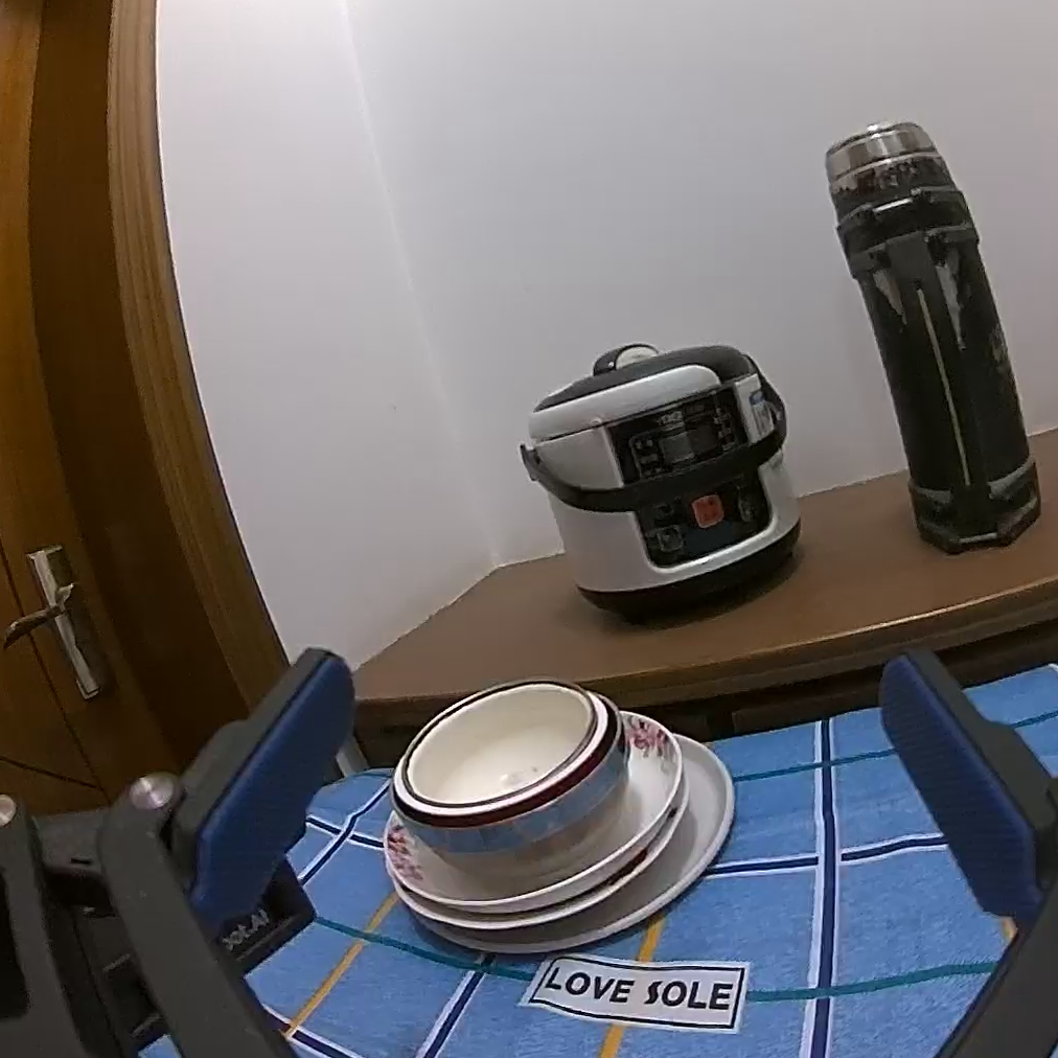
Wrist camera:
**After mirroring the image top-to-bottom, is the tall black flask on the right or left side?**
right

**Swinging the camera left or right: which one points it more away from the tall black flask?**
left

